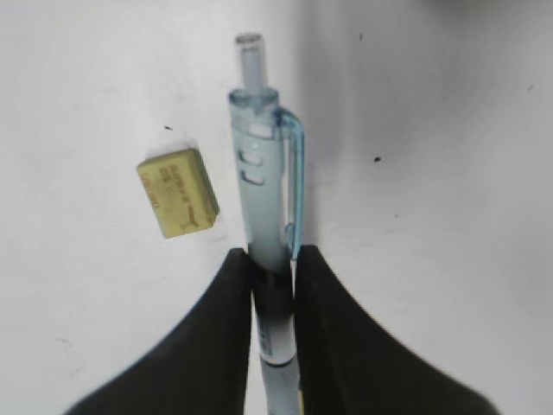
1. Let me know the depth of the pale-blue pen at [263, 174]. Measure in centimeters.
9.9 centimeters
2. What's the depth of the spot at pixel [38, 137] in this frame in centimeters?
17.4 centimeters
3. Could you work out the distance between the pale-blue pen at [263, 174] and the small yellow eraser at [177, 193] in centimeters?
8.0 centimeters
4. Distance of the spot at pixel [54, 141] from the lens in centimeters?
17.4 centimeters
5. Find the depth of the spot at pixel [265, 302]. Measure in centimeters.
12.1 centimeters
6. Going by depth from the camera, is the small yellow eraser at [177, 193] the nearer one relative to the spot at pixel [499, 402]?
yes
7. The spot at pixel [245, 357] and the spot at pixel [91, 126]: which one is nearer to the camera?
the spot at pixel [245, 357]
8. What's the depth of the spot at pixel [352, 312] in this frame in centimeters?
8.5 centimeters
